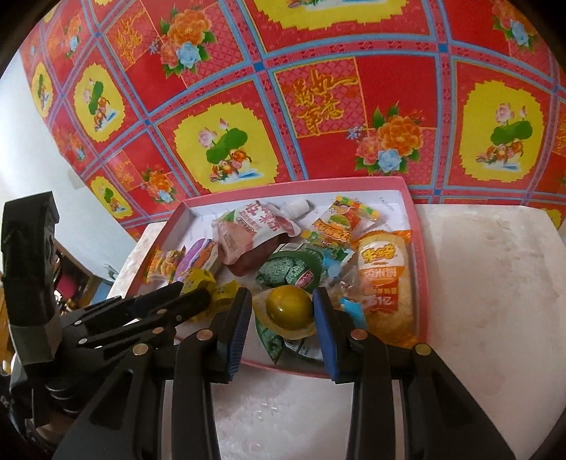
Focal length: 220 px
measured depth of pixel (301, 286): 14.0 centimeters.
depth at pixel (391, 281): 13.1 centimeters.
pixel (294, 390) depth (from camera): 12.4 centimeters.
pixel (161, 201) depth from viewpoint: 29.9 centimeters.
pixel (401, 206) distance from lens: 18.7 centimeters.
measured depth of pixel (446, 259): 14.8 centimeters.
